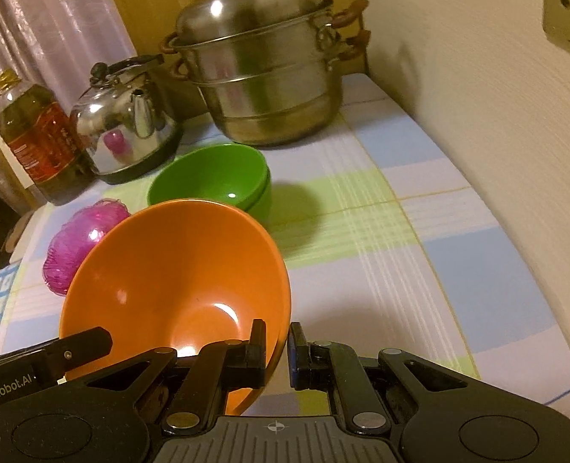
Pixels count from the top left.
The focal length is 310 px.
nearest pick (the surface at <314, 114>, the surface at <104, 34>) = The surface at <314, 114>.
deeper of the surface at <358, 379> and the surface at <170, 11> = The surface at <170, 11>.
depth to the surface at <329, 240> = 389 millimetres.
the surface at <358, 379> / the surface at <170, 11> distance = 732 millimetres.
